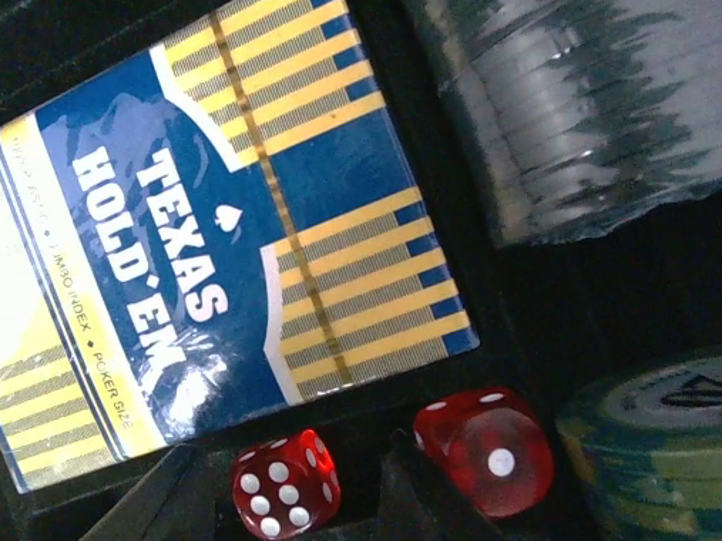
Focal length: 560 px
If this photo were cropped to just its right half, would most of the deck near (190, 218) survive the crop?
No.
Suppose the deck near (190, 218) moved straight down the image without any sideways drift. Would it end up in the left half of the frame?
Yes.
